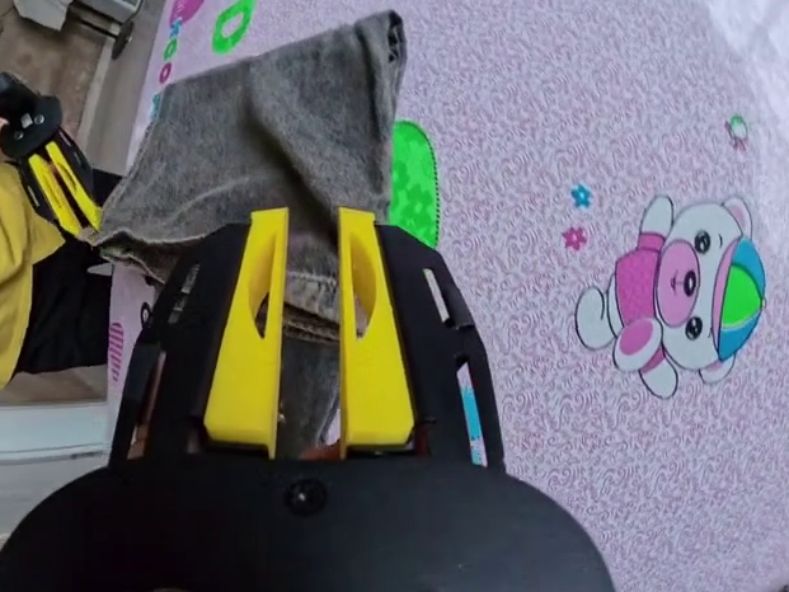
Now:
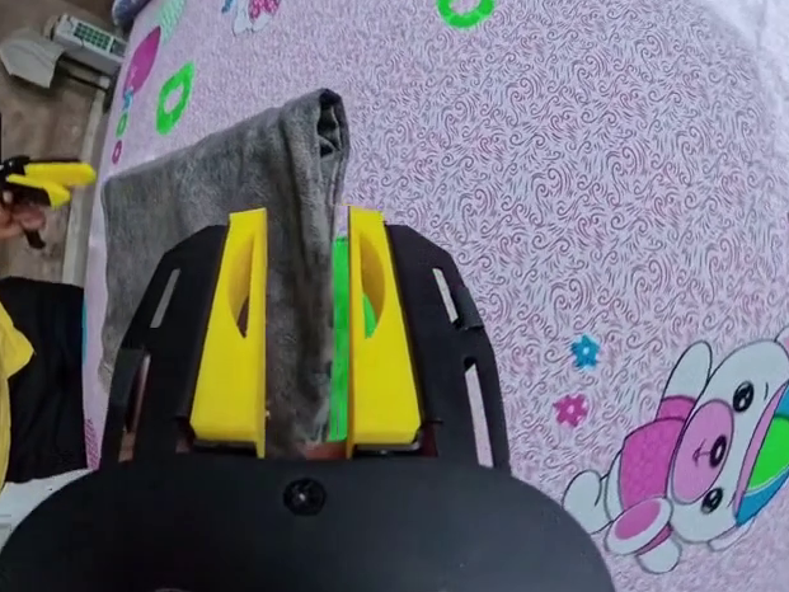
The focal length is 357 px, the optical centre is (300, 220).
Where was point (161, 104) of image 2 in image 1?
[218, 30]
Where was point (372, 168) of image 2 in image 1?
[426, 74]
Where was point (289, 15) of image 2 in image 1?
out of view
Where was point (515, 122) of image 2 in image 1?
[530, 47]
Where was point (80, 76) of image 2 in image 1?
[91, 22]
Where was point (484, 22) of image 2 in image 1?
out of view
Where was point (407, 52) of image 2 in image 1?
out of view
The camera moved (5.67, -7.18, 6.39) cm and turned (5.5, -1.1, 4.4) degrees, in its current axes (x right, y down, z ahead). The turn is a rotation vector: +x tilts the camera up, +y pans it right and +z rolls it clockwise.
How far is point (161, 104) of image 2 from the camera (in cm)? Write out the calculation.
Same point in image 1: (218, 30)
Lens distortion: too large to triangulate
Depth ~ 45.4 cm
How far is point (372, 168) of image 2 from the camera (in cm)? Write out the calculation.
Same point in image 1: (426, 74)
Lens distortion: too large to triangulate
Depth ~ 22.2 cm
